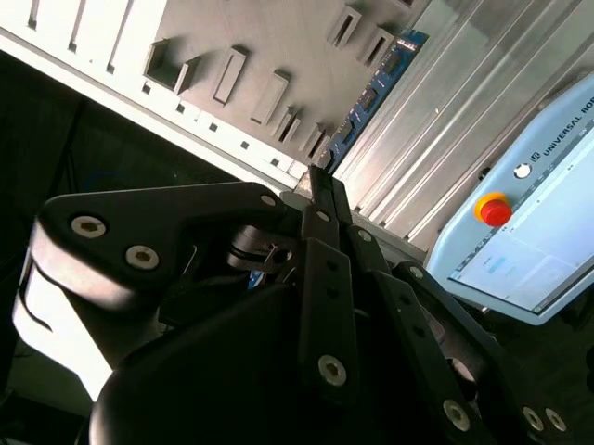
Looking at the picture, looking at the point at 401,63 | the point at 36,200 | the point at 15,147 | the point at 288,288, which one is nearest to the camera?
the point at 288,288

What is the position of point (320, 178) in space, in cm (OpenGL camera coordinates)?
(1.1, 1.8, -16.0)

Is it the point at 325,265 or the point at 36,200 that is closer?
the point at 325,265

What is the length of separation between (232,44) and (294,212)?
0.295 metres

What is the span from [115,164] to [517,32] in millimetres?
1292

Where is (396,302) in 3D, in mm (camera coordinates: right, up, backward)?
(26, -22, -95)

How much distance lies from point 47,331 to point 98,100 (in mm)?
388

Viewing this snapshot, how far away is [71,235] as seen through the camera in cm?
7.0

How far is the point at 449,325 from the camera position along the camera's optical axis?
110 millimetres

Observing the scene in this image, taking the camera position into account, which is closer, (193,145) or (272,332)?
(272,332)

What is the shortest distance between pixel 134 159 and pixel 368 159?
110.9cm

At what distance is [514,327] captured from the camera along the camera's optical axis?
1.655m

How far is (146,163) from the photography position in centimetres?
130.9

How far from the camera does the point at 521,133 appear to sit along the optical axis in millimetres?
368

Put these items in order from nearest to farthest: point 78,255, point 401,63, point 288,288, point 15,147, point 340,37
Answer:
1. point 78,255
2. point 288,288
3. point 401,63
4. point 340,37
5. point 15,147

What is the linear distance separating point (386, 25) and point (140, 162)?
1153 millimetres

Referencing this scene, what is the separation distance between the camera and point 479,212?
0.405 m

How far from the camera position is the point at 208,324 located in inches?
2.82

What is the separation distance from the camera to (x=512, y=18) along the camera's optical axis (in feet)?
1.141

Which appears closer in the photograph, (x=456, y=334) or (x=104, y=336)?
(x=104, y=336)

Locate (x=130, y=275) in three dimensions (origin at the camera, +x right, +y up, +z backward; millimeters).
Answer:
(-31, -11, -68)

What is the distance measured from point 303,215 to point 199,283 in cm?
4.1

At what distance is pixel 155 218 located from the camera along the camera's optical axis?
0.278 ft
